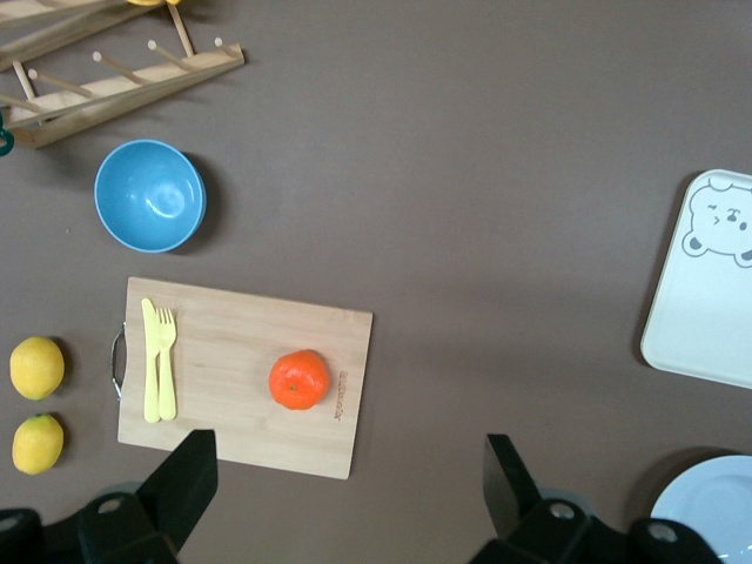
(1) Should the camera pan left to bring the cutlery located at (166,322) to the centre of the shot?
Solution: yes
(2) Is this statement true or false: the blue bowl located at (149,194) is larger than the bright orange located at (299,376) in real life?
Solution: true
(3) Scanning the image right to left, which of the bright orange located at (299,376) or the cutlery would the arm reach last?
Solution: the cutlery
